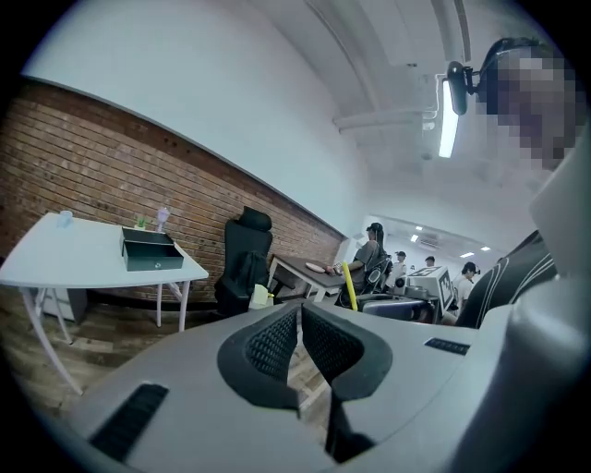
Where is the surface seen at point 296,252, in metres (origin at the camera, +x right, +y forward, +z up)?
(0.015, 2.025, -0.252)

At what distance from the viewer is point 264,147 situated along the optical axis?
109.0 centimetres

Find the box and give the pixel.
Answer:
[150, 248]

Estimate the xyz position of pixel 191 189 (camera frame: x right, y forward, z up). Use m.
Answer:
(-0.798, 0.894, 0.350)

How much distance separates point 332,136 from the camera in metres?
1.689

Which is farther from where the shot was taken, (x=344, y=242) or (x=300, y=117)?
(x=344, y=242)

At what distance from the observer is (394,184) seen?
2698mm

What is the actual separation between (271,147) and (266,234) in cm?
81.3

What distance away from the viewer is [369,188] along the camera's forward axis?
3.066 meters

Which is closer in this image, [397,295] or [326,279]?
[397,295]

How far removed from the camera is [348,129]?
1.663 m

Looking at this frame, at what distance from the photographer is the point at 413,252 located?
16.855 ft

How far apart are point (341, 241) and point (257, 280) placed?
236.5 cm

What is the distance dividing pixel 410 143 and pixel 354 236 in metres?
2.163

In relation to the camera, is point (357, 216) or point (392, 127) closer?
point (392, 127)

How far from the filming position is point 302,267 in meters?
1.552

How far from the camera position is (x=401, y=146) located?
1.847 m

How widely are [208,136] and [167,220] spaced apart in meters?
0.679
